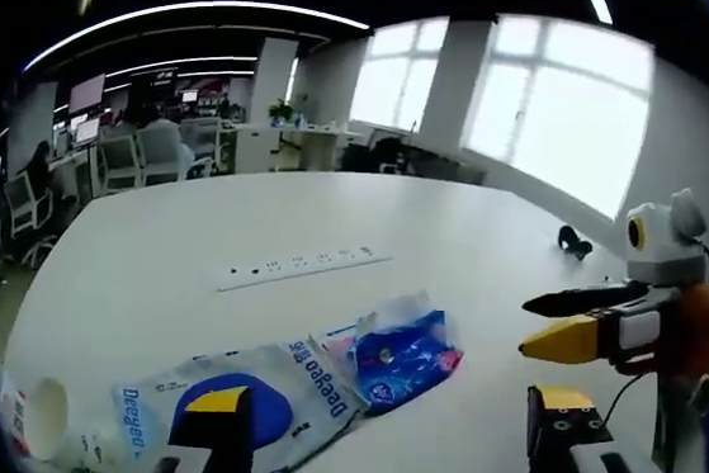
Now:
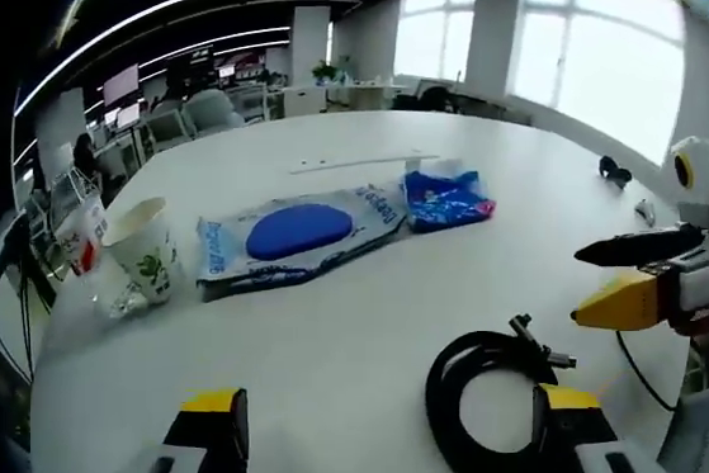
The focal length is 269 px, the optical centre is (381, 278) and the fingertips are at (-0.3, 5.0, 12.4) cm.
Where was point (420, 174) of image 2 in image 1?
[375, 334]
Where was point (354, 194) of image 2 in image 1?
[292, 357]
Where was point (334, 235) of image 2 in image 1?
[272, 434]
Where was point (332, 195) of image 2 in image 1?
[266, 355]
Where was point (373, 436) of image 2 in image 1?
out of view
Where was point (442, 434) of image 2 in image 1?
out of view
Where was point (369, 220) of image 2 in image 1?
[313, 408]
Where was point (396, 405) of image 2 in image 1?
out of view
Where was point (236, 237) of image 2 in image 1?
[158, 418]
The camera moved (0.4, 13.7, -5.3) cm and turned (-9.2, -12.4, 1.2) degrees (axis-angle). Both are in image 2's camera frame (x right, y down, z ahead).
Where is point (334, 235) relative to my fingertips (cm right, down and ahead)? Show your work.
Same point in image 1: (272, 434)
Lens distortion: too large to triangulate
Depth by eye ≈ 25.7 cm
Right of the camera = (x - centre x) × depth / focal length = (334 - 381) × 25.7 / 269 = -4.5 cm
Down from the camera = (y - centre y) × depth / focal length = (235 - 278) × 25.7 / 269 = -4.1 cm
Offset = (right, down, depth) - fingertips = (-4.5, -4.1, 25.7) - (-0.3, 5.0, 12.4) = (-4.2, -9.1, 13.3) cm
Would closing now pinch that exact spot? no
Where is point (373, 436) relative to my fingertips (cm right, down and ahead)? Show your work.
Same point in image 1: out of view, so can't triangulate
Depth by eye ≈ 13.8 cm
Right of the camera ≈ -0.5 cm
Down from the camera ≈ 9.3 cm
Offset = (right, down, depth) - fingertips = (-0.5, 9.3, 13.8) - (-0.3, 5.0, 12.4) = (-0.2, 4.3, 1.4) cm
Would closing now pinch that exact spot? no
